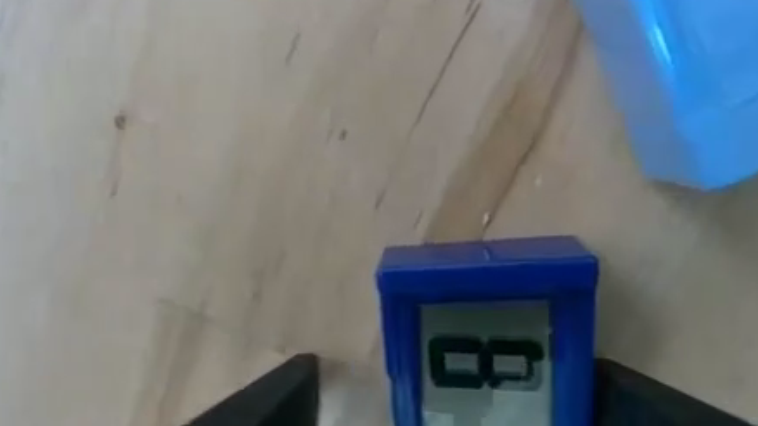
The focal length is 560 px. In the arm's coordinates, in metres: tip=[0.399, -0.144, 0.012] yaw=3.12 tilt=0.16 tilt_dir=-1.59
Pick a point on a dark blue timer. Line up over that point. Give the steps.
Dark blue timer: at (487, 302)
Where the gripper would land: (451, 388)
Error right in the image: about 0.004 m
Error up in the image: about 0.021 m
Image right, in the arm's axes = (cos(yaw), sin(yaw)) = (cos(3.12), sin(3.12)) = (-1.000, 0.022)
Image up, in the arm's axes = (-sin(yaw), cos(yaw)) = (-0.022, -1.000)
Move = error right * image right + error up * image up = 0.004 * (-1.000, 0.022) + 0.021 * (-0.022, -1.000) = (-0.004, -0.021) m
New position = tip + move = (0.399, -0.144) + (-0.004, -0.021) = (0.395, -0.165) m
Distance to move = sqrt((-0.004)^2 + (-0.021)^2) = 0.021 m
Lined up before moving (within 0.02 m)? 0.021 >= 0.02, so no
